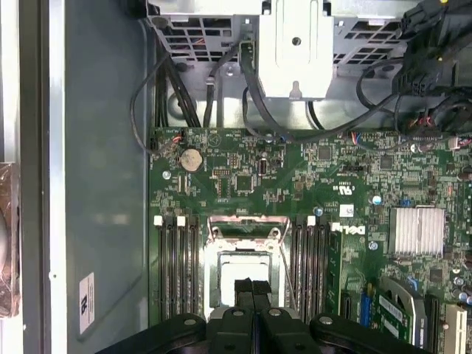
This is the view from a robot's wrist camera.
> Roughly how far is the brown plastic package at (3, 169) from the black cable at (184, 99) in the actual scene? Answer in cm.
19.8
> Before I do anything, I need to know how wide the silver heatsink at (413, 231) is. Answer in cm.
4.9
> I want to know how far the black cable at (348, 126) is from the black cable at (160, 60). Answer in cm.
17.7
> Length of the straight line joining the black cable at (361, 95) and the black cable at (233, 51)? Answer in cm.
12.0
